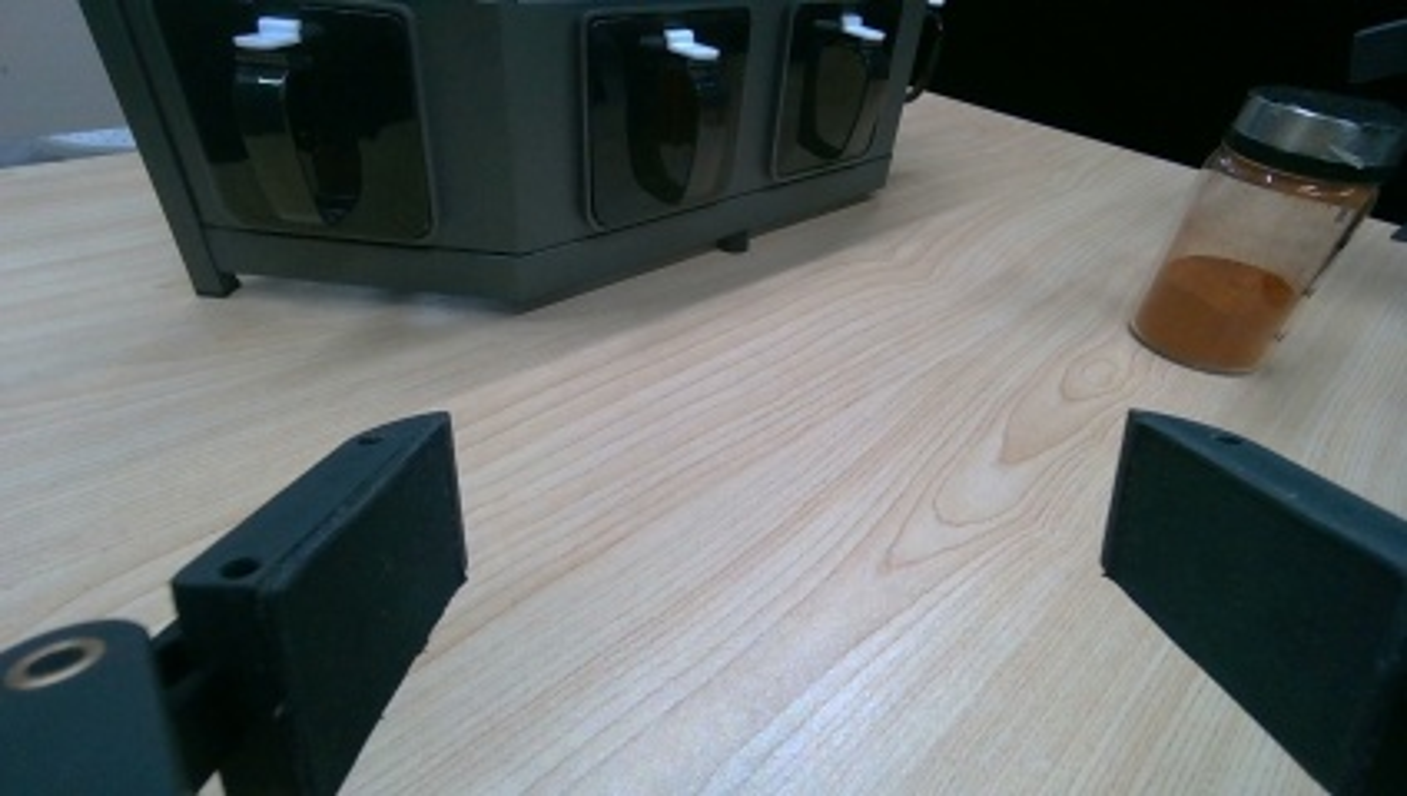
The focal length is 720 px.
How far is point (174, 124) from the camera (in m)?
0.266
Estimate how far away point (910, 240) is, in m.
0.417
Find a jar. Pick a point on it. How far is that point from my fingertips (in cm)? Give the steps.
Where the fingertips would meet: at (765, 447), depth ≈ 11.4 cm
Jar: at (1259, 233), depth ≈ 27.8 cm
Ahead = object depth - fingertip depth = 27.8 - 11.4 = 16.4 cm
Right of the fingertips ≈ 20.6 cm
Down from the fingertips ≈ -7.2 cm
Total distance = √(ahead² + right² + down²) = √(16.4² + 20.6² + (-7.2)²) = 27.3 cm
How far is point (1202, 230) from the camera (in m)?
0.293
